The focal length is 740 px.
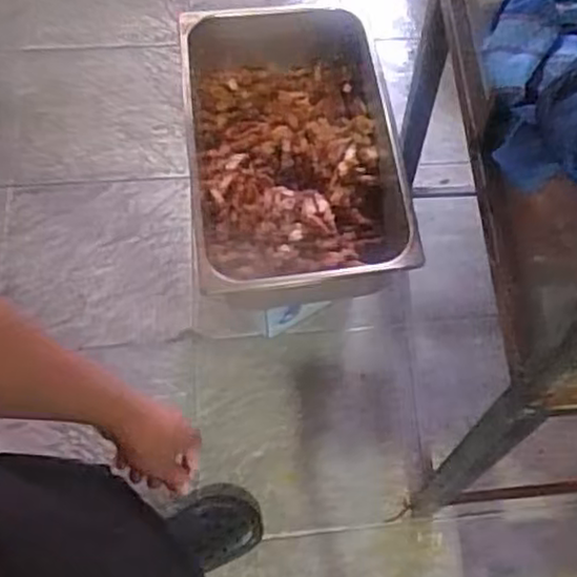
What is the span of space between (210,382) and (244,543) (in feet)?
1.006

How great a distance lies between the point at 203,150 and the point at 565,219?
1.959ft

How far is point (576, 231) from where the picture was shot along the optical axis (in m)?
1.099

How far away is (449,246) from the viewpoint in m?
1.608

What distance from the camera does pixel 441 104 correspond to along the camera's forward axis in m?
1.637

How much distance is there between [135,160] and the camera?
1.673 metres

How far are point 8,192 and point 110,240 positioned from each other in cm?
24.9

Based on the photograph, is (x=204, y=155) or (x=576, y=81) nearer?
(x=576, y=81)

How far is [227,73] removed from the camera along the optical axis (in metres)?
1.304

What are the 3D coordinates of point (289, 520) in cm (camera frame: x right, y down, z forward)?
(0.4, 41.6, 135.1)

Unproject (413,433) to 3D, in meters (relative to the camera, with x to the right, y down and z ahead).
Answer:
(0.242, 0.279, 1.415)

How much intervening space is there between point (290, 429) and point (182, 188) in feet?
1.906

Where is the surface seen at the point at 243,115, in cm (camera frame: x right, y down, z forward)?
(-7.6, -29.7, 126.2)

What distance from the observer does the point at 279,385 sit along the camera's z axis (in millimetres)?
1468

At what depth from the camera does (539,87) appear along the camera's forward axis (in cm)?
52.3

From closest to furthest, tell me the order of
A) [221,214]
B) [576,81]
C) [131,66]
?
[576,81] → [221,214] → [131,66]

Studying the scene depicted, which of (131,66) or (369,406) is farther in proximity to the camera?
(131,66)

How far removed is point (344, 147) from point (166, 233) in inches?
21.00

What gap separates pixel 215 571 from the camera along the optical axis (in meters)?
1.331

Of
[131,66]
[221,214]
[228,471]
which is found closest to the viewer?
[221,214]

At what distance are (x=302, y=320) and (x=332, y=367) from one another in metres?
0.116

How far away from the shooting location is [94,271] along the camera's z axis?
5.131 ft

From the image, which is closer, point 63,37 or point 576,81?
point 576,81
